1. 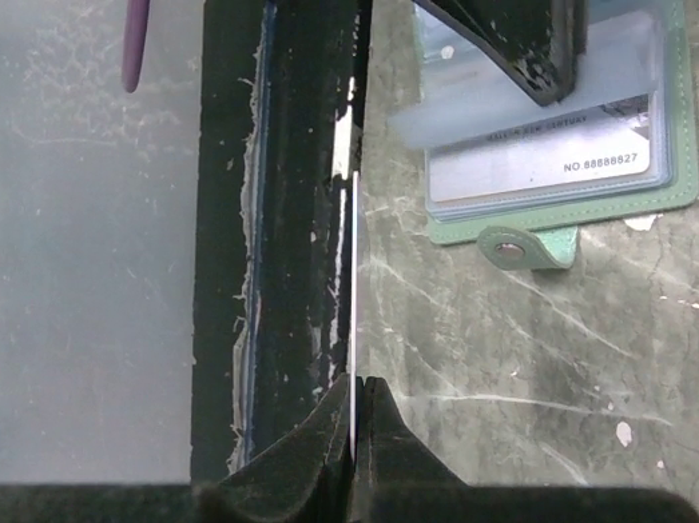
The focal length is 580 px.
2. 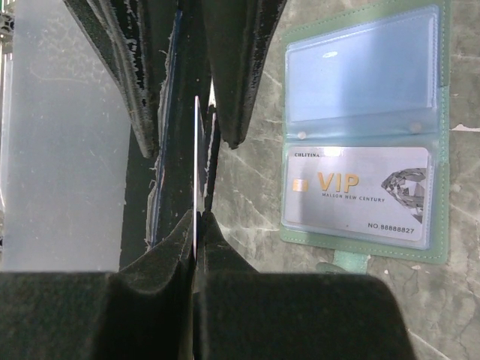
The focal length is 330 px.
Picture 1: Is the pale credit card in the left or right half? right
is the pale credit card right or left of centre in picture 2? right
